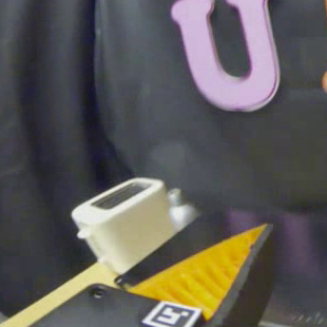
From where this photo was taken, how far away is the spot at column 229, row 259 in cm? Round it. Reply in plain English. Its depth is about 13 centimeters.
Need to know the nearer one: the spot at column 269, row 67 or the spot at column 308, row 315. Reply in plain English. The spot at column 308, row 315, it seems.
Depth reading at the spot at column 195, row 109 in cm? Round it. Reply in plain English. It's about 83 centimeters away.
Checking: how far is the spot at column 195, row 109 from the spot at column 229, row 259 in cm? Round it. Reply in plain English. My estimate is 73 centimeters.
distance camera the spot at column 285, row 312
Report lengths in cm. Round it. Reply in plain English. Roughly 27 centimeters.
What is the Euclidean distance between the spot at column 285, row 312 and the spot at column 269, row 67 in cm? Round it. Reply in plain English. About 53 centimeters, straight-line.
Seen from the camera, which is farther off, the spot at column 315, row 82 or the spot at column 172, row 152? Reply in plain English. Probably the spot at column 172, row 152.
